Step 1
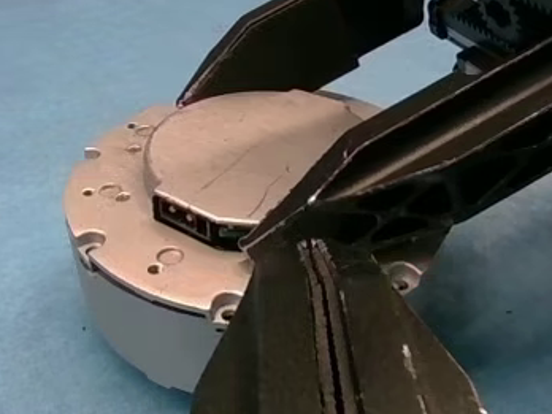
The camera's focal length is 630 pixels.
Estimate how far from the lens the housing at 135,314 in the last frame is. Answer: Approx. 0.121 meters.
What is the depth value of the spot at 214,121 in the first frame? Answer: Approx. 0.148 meters.
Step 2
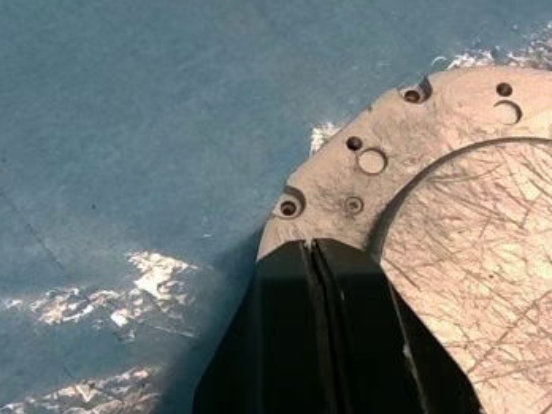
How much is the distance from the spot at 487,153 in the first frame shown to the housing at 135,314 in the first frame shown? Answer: Approx. 0.071 meters.
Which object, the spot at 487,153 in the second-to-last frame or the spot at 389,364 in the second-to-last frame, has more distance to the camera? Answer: The spot at 487,153 in the second-to-last frame.
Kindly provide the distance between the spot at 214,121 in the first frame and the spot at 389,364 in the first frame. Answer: Approx. 0.090 meters.
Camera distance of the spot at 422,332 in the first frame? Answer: Approx. 0.076 meters.
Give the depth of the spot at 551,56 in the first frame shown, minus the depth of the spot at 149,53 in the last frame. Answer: -0.049 meters.
